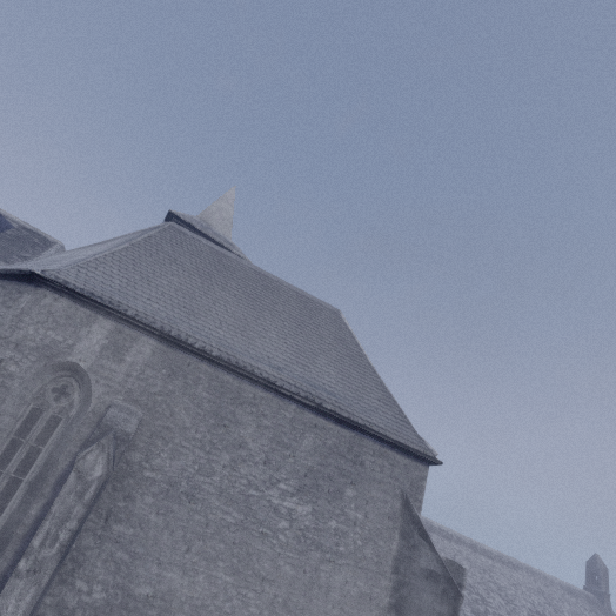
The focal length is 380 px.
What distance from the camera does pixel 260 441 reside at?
8135 millimetres

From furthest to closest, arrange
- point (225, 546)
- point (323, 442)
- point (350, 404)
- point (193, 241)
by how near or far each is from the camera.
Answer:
point (193, 241)
point (350, 404)
point (323, 442)
point (225, 546)

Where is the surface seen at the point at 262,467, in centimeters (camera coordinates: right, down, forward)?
(-100, 346, 795)

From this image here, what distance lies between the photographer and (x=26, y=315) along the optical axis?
24.0ft

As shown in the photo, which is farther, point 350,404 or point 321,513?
point 350,404

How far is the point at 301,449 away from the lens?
27.6 feet

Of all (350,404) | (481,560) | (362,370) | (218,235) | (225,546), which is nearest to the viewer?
(225,546)

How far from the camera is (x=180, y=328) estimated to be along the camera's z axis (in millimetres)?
8437

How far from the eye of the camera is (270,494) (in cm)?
781

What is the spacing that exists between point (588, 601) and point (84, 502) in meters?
51.6

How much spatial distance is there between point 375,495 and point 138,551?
5152mm

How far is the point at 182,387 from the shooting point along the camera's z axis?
794 cm

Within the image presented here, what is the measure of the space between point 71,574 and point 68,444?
85.6 inches

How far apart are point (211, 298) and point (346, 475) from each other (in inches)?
227

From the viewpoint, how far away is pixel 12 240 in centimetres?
1389

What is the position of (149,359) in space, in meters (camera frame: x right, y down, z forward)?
(-3.42, 1.11, 7.89)

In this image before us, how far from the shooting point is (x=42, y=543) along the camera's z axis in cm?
523

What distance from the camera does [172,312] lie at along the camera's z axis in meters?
8.93

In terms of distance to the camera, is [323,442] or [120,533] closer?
[120,533]

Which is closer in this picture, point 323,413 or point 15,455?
point 15,455

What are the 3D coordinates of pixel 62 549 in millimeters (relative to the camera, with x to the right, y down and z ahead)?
(-3699, 3637, 5306)

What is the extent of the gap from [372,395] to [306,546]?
4215mm

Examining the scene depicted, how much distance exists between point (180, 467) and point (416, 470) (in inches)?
224
